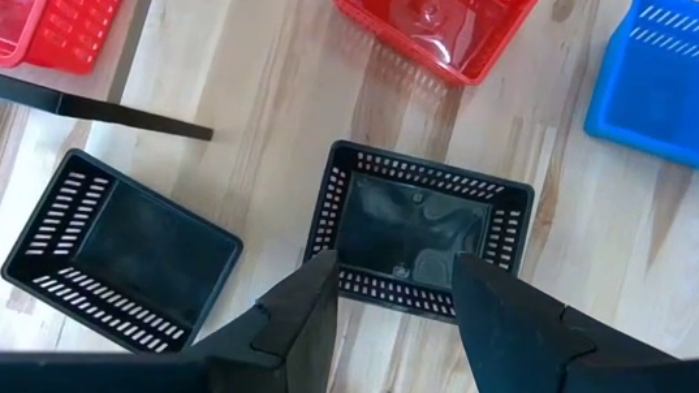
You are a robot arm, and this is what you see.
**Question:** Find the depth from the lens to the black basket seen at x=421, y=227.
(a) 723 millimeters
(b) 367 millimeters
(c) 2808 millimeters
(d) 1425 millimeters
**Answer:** (b) 367 millimeters

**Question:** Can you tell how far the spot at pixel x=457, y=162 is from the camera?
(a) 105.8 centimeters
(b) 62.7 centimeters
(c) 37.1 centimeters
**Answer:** (c) 37.1 centimeters

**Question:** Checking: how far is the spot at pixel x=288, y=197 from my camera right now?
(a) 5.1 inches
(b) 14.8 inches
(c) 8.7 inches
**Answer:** (b) 14.8 inches

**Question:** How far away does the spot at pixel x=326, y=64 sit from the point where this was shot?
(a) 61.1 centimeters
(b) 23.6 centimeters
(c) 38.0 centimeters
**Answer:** (c) 38.0 centimeters

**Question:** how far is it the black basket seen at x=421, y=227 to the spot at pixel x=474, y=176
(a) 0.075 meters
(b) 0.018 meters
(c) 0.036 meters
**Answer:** (a) 0.075 meters

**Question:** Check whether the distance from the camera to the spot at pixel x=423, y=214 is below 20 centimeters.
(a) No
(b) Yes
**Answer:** (a) No

